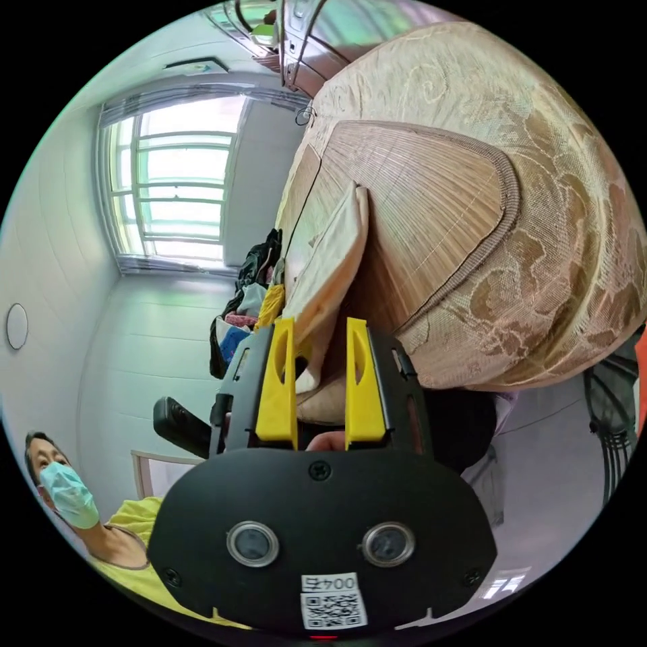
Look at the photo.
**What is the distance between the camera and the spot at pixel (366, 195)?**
approx. 0.323 m

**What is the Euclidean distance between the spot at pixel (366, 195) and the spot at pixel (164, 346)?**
approx. 3.293 m

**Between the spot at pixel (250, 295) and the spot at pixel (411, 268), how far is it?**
approx. 1.147 m

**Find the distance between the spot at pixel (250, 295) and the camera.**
approx. 1.199 m

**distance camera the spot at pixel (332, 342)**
approx. 0.438 m

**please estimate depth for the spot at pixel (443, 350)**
approx. 0.196 m

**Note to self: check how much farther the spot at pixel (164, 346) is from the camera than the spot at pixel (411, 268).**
approx. 2.123 m

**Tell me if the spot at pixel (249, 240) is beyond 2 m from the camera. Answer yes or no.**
yes

